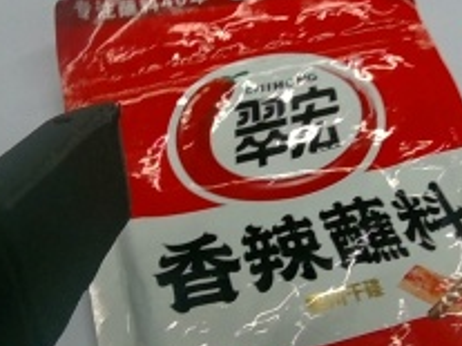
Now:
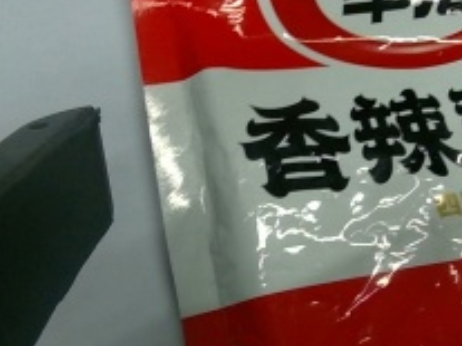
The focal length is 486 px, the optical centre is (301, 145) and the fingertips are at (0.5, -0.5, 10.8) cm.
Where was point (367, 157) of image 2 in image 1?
[253, 273]
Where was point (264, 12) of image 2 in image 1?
[175, 169]
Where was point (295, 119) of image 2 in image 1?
[198, 250]
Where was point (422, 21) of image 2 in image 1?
[298, 160]
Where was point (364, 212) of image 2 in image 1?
[250, 316]
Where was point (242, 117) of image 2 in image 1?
[156, 254]
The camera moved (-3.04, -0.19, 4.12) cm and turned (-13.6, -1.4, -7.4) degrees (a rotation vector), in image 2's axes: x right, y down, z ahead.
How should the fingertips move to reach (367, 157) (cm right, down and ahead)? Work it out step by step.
In image 1: (253, 273)
Lens distortion: small
With the camera's turn undone = (253, 273) rotated by (13.6, 1.4, 7.4) degrees = (258, 149)
Parallax in x = 258 - 367 = -109 px
Pixels from centre = 258 - 301 = -43 px
Depth = (focal length * move right - pixels from centre * move ahead) / parallax = (486 * (-3.04) - (-43) * 4.12) / (-109) = (-1477.44 - (-177.16)) / (-109) = -1300.28 / (-109) = 11.9 cm
Right of the camera = (x - centre x) * depth / focal length = (367 - 301) * 11.9 / 486 = 1.6 cm
Down from the camera = (y - centre y) * depth / focal length = (157 - 145) * 11.9 / 486 = 0.3 cm
From the fingertips = (right, down, depth) - fingertips = (1.6, 0.3, 11.9) - (0.5, -0.5, 10.8) = (1.1, 0.8, 1.1) cm
Would closing now pinch that exact spot? maybe
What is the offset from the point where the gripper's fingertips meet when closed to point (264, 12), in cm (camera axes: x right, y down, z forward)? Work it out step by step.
In image 1: (175, 169)
Lens distortion: small
With the camera's turn undone = (175, 169) rotated by (13.6, 1.4, 7.4) degrees = (191, 37)
Parallax in x = 191 - 264 = -73 px
Pixels from centre = 191 - 301 = -110 px
Depth = (focal length * move right - pixels from centre * move ahead) / parallax = (486 * (-3.04) - (-110) * 4.12) / (-73) = (-1477.44 - (-453.2)) / (-73) = -1024.24 / (-73) = 14.0 cm
Right of the camera = (x - centre x) * depth / focal length = (264 - 301) * 14.0 / 486 = -1.1 cm
Down from the camera = (y - centre y) * depth / focal length = (12 - 145) * 14.0 / 486 = -3.8 cm
From the fingertips = (right, down, depth) - fingertips = (-1.1, -3.8, 14.0) - (0.5, -0.5, 10.8) = (-1.6, -3.3, 3.2) cm
Would closing now pinch that exact spot? no
